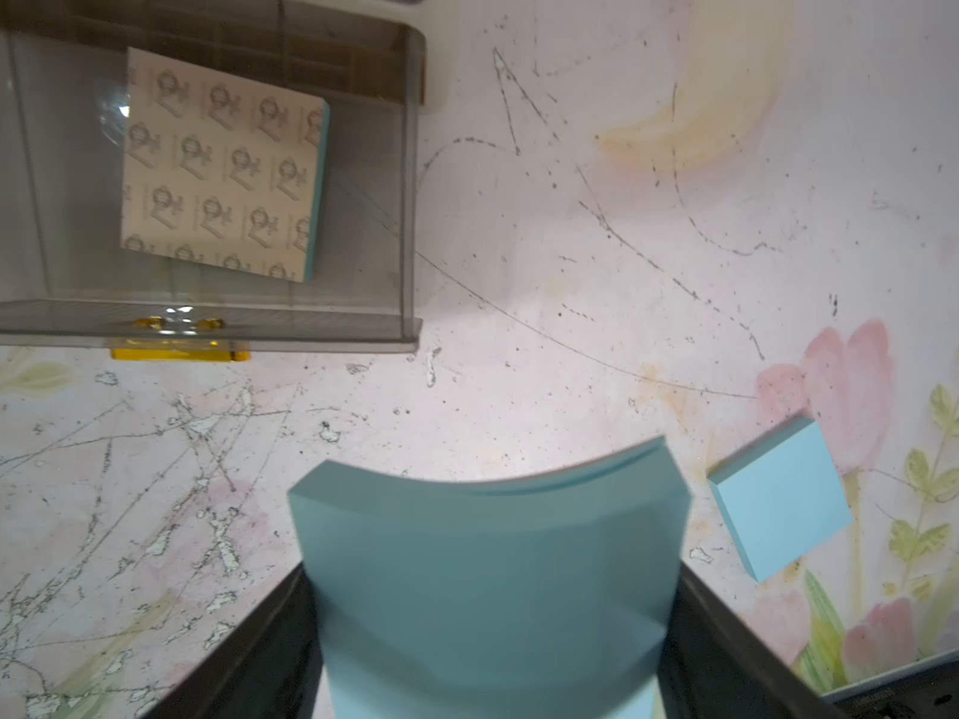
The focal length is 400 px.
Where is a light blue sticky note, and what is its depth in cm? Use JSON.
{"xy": [778, 490], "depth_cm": 26.0}
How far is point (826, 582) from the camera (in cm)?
29.0
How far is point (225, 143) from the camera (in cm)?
17.4
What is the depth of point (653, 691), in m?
0.09
